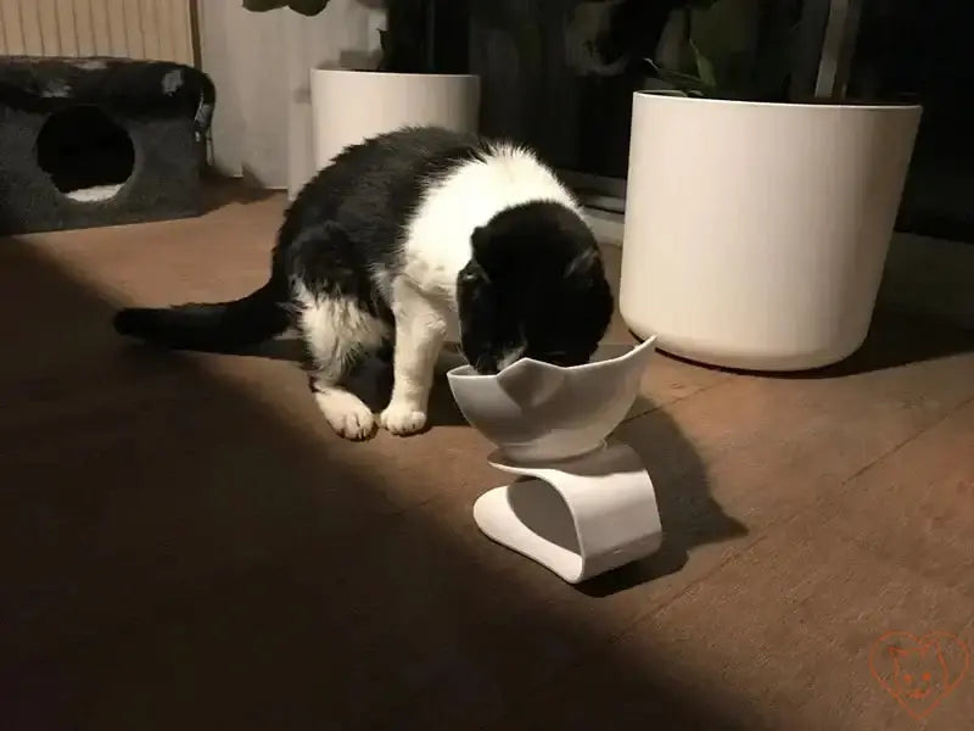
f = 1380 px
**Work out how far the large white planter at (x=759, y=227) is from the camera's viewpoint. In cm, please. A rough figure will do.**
I'd say 142cm.

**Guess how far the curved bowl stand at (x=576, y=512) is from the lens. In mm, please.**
It's roughly 1063mm from the lens.

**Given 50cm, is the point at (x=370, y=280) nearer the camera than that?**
no

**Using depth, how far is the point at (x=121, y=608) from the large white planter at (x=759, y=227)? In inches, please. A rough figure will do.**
approx 29in

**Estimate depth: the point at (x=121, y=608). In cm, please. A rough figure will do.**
104cm or so.

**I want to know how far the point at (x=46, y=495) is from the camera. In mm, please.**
Depth: 1177mm.

